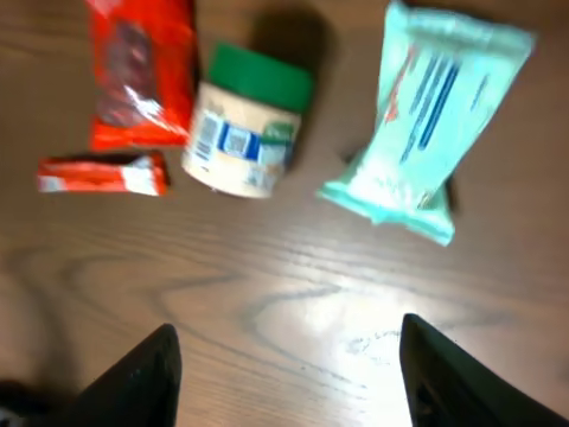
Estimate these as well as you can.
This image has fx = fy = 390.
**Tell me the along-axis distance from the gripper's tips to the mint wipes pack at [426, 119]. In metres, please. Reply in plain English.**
Along the gripper's pointing direction, the mint wipes pack at [426, 119] lies ahead of the fingertips by 0.155 meters.

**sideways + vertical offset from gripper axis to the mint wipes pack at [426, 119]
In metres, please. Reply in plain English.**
The sideways and vertical offset from the gripper's axis to the mint wipes pack at [426, 119] is 0.084 meters to the right and 0.027 meters up.

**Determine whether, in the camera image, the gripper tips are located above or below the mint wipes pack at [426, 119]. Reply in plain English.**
In the camera image, the gripper tips are below the mint wipes pack at [426, 119].

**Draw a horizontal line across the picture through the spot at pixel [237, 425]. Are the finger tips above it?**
Yes.

